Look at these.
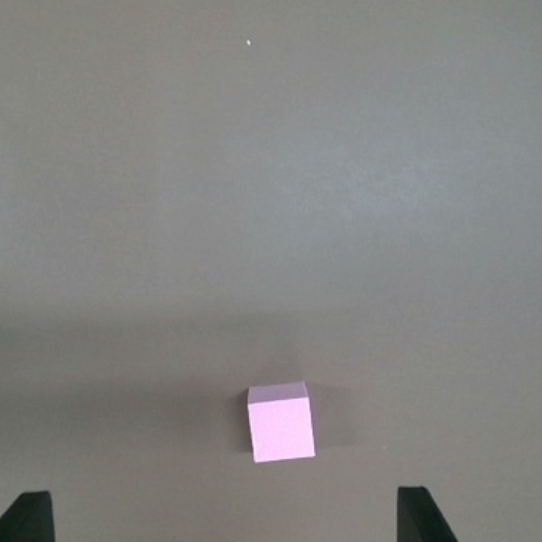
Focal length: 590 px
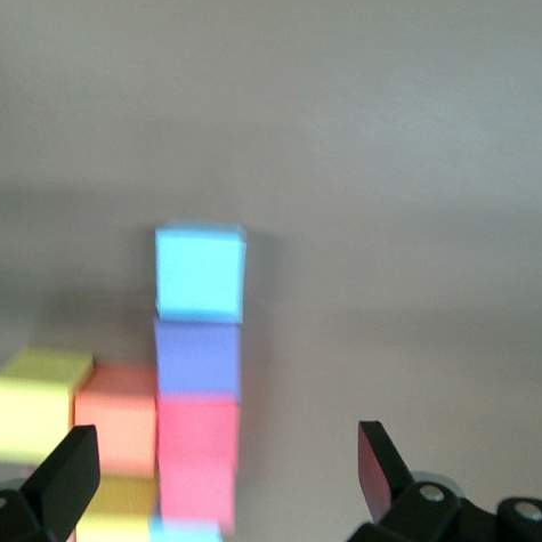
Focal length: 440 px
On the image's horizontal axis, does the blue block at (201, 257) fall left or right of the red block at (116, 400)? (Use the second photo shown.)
right
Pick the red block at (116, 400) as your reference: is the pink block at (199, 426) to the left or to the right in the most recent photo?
right
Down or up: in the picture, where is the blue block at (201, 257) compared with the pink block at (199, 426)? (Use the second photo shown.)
up
